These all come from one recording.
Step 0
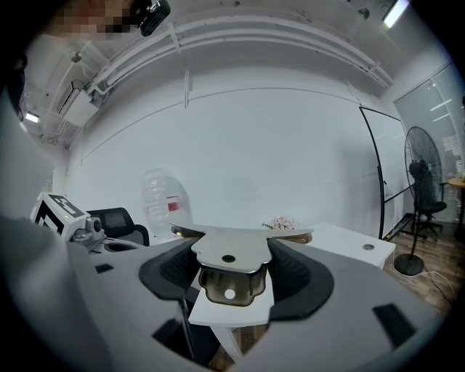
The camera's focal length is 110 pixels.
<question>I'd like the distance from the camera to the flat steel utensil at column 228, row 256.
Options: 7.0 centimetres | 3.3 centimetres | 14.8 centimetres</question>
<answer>7.0 centimetres</answer>
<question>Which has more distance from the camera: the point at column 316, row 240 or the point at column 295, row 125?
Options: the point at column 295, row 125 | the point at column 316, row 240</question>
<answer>the point at column 295, row 125</answer>
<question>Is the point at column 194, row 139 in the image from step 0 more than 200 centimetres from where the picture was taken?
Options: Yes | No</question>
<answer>No</answer>
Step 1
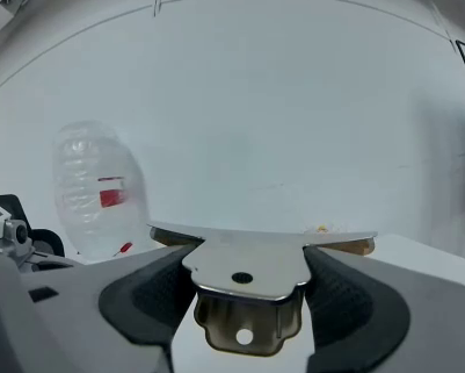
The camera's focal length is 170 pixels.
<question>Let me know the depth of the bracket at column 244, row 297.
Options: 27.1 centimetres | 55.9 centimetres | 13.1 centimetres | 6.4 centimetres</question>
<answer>6.4 centimetres</answer>
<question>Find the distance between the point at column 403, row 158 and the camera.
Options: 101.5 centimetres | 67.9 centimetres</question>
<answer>67.9 centimetres</answer>
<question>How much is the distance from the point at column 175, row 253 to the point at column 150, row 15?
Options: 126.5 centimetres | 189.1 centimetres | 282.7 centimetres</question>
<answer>126.5 centimetres</answer>
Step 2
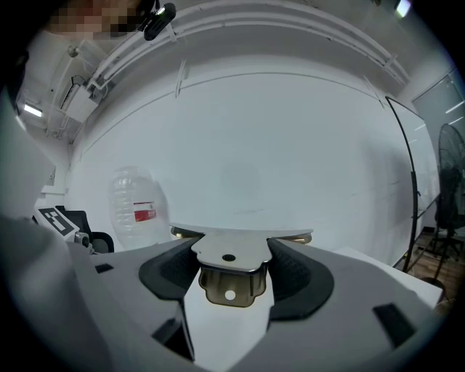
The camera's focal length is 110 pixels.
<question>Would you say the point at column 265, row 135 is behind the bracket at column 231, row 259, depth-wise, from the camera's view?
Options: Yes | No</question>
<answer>Yes</answer>
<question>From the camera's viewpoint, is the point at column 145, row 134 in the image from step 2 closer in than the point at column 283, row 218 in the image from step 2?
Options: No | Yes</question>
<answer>No</answer>
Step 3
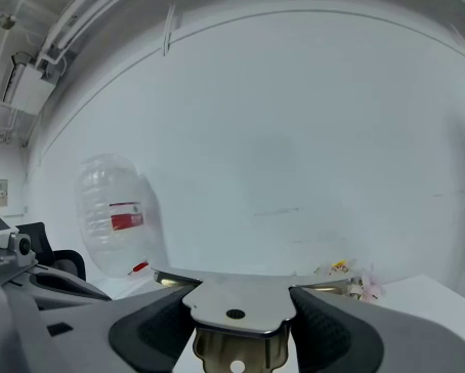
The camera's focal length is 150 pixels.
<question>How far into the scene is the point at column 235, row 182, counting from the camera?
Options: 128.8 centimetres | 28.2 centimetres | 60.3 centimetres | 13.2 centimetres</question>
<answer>60.3 centimetres</answer>
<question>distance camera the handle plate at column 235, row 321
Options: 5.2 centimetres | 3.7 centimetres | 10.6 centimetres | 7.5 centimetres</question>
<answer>5.2 centimetres</answer>
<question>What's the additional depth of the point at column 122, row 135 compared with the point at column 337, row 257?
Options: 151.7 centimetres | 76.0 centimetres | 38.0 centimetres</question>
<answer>38.0 centimetres</answer>
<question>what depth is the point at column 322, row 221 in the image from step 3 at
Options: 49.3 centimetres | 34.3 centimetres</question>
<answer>49.3 centimetres</answer>
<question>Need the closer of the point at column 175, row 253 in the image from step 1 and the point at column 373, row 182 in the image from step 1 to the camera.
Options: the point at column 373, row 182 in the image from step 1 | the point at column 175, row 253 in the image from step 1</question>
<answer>the point at column 175, row 253 in the image from step 1</answer>
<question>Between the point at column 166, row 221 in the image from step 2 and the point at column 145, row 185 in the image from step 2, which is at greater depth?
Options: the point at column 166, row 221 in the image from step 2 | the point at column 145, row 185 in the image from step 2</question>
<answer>the point at column 166, row 221 in the image from step 2</answer>
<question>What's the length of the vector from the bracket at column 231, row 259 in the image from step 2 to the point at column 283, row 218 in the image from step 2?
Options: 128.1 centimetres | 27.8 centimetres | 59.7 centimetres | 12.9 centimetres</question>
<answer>59.7 centimetres</answer>
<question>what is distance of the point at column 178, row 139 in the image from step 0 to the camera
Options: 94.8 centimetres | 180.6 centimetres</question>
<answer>94.8 centimetres</answer>
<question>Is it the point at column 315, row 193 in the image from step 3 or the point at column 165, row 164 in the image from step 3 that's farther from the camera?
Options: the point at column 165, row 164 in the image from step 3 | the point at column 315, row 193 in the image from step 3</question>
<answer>the point at column 165, row 164 in the image from step 3</answer>
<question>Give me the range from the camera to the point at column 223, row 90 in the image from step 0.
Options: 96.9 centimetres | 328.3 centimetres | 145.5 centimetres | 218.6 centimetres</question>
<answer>96.9 centimetres</answer>
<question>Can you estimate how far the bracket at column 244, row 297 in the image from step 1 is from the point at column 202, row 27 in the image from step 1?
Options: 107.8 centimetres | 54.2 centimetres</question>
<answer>107.8 centimetres</answer>
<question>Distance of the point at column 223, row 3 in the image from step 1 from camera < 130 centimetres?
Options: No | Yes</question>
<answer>Yes</answer>
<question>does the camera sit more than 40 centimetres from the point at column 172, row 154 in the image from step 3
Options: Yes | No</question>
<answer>Yes</answer>
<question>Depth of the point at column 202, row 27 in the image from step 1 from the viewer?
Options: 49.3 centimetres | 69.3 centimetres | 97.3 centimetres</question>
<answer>69.3 centimetres</answer>
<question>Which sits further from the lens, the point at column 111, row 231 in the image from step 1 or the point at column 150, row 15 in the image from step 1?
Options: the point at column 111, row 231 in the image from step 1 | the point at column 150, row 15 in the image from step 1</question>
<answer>the point at column 150, row 15 in the image from step 1</answer>
